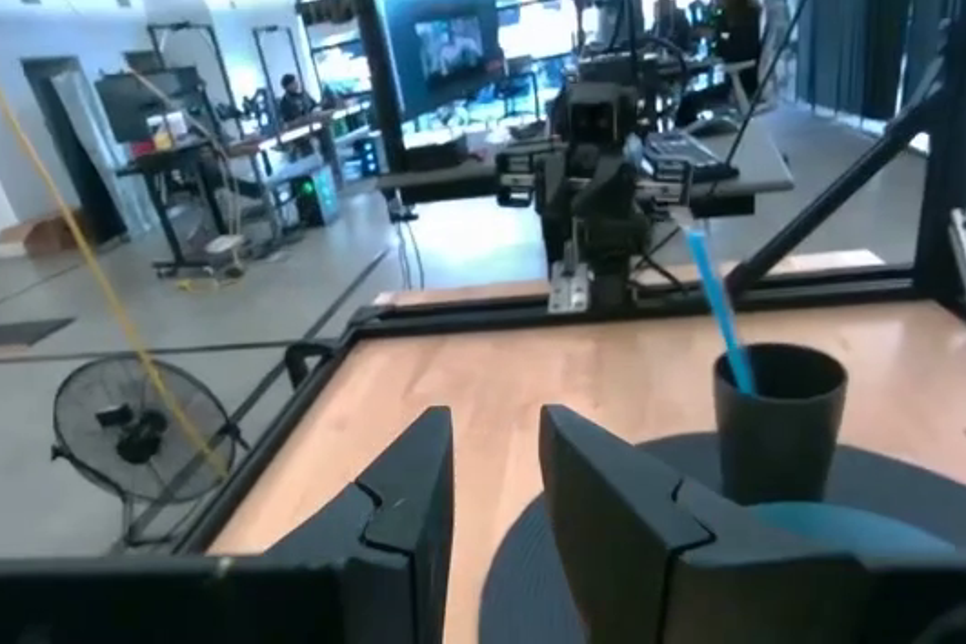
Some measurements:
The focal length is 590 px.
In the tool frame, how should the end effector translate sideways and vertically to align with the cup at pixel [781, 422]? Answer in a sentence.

Shift 19.5 centimetres to the right and 12.0 centimetres down.

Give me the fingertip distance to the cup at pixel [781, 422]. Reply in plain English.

Distance from the fingertips to the cup at pixel [781, 422]: 31.3 centimetres.

